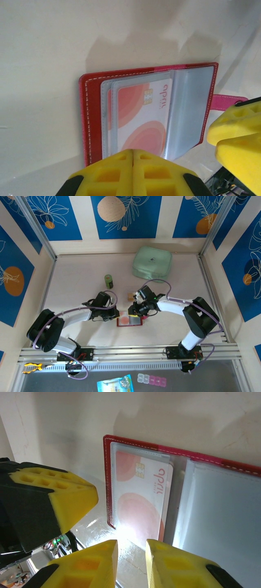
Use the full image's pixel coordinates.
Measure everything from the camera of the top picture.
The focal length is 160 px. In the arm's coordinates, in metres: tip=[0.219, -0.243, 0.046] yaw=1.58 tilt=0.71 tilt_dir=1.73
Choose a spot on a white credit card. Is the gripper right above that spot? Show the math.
White credit card: at (141, 114)
Spot straight below the gripper: (112, 141)
Error right in the picture ≈ 0.024 m
Error up in the picture ≈ 0.012 m
Picture right, in the arm's axes = (cos(yaw), sin(yaw)) = (cos(1.58), sin(1.58)) = (-0.009, 1.000)
Picture up, in the arm's axes = (-sin(yaw), cos(yaw)) = (-1.000, -0.009)
Move = error right × picture right + error up × picture up = 0.024 × (-0.009, 1.000) + 0.012 × (-1.000, -0.009) = (-0.012, 0.024) m
Target = tip + move = (0.219, -0.243) + (-0.012, 0.024) = (0.207, -0.219) m
Distance to move = √((-0.012)² + 0.024²) = 0.027 m
Lined up (within 0.02 m)? 0.027 ≥ 0.02, so no
